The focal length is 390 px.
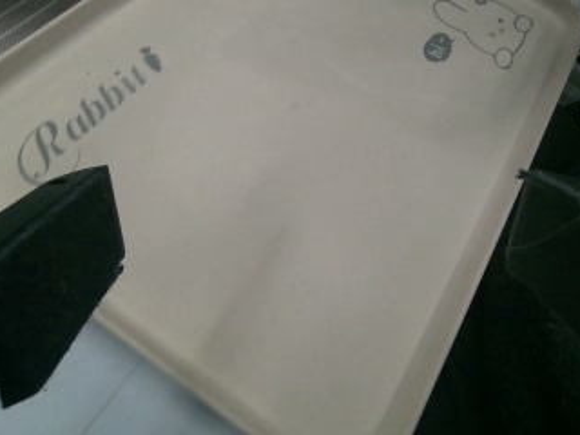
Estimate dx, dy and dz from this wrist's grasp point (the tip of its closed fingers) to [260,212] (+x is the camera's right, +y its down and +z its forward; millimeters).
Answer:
(-20, 2, 95)

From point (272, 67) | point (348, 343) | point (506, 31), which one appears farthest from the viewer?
point (506, 31)

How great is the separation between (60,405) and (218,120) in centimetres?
15.4

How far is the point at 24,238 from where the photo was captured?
6.1 centimetres

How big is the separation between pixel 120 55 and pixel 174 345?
0.546ft

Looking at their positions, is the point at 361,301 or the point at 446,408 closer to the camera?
the point at 361,301

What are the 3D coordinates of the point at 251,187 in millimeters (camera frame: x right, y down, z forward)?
(-20, -16, 207)

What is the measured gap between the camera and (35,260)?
63 mm

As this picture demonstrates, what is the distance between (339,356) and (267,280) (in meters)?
0.049

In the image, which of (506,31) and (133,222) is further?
(506,31)

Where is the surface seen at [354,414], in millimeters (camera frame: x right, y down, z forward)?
(28, 87, 173)

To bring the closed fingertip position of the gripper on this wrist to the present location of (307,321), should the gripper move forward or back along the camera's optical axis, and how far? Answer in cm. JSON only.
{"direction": "forward", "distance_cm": 7.7}

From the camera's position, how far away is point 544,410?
0.207m

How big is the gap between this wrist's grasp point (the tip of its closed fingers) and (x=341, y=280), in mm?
98

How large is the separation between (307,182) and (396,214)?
0.170 ft

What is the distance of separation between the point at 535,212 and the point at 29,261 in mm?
93

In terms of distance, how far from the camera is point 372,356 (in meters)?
0.184

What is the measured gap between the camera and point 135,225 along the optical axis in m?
0.189

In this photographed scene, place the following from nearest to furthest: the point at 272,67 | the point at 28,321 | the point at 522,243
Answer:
the point at 28,321 → the point at 522,243 → the point at 272,67

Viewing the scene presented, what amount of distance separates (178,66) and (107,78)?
0.040m

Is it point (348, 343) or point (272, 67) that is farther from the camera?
point (272, 67)

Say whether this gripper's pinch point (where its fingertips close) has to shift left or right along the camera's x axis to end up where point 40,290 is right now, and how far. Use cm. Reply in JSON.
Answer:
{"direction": "left", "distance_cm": 4.6}

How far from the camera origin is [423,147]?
0.237m

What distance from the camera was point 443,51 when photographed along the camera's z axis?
273 millimetres

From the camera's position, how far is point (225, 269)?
0.188 meters

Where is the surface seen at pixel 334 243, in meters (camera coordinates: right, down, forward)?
(0.023, 0.014, 0.203)

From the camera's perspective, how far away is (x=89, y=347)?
168 mm
